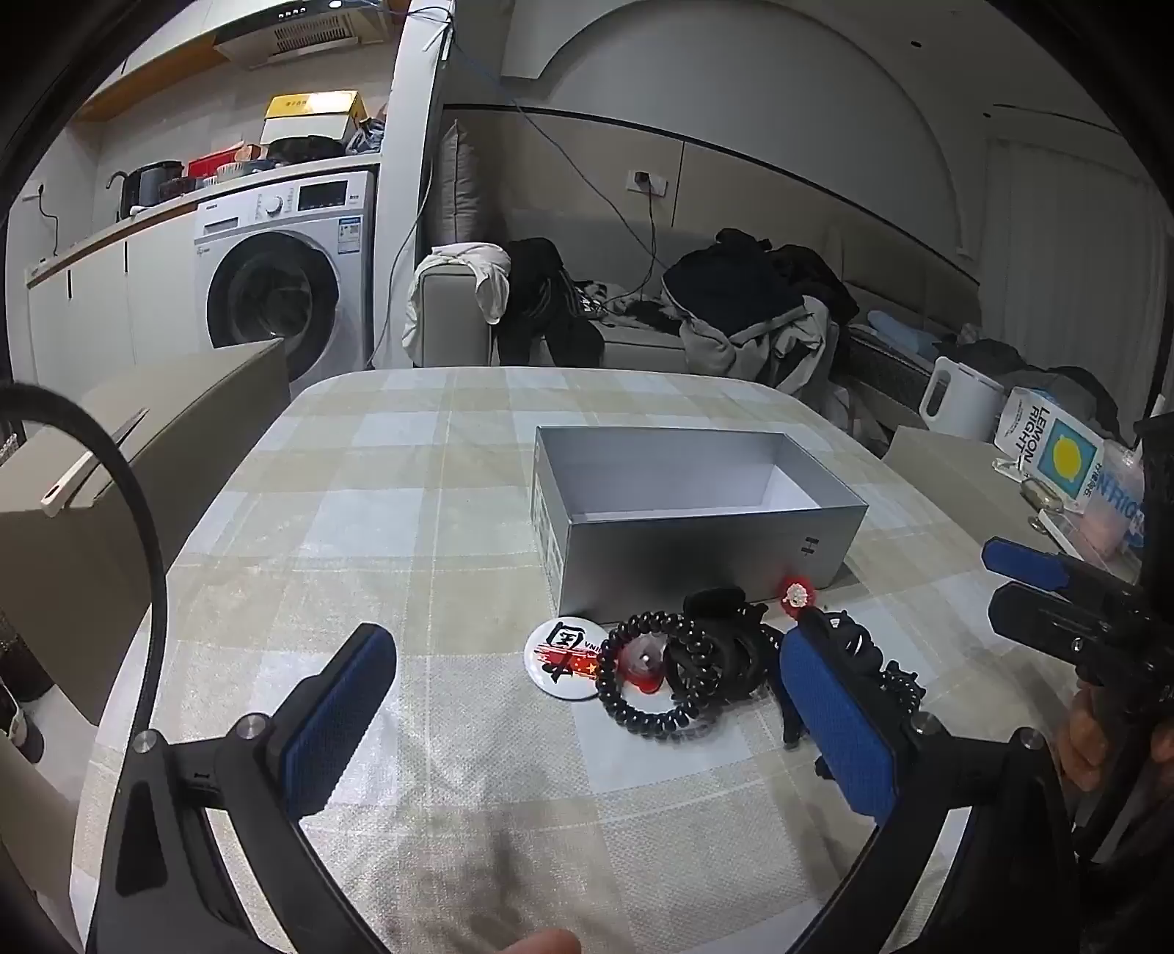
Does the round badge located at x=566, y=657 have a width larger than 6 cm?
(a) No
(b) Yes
(a) No
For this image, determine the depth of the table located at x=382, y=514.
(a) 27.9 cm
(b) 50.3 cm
(a) 27.9 cm
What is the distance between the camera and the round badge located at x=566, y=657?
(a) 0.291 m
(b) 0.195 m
(b) 0.195 m
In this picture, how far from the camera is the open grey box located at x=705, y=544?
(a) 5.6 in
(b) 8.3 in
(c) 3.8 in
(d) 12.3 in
(b) 8.3 in
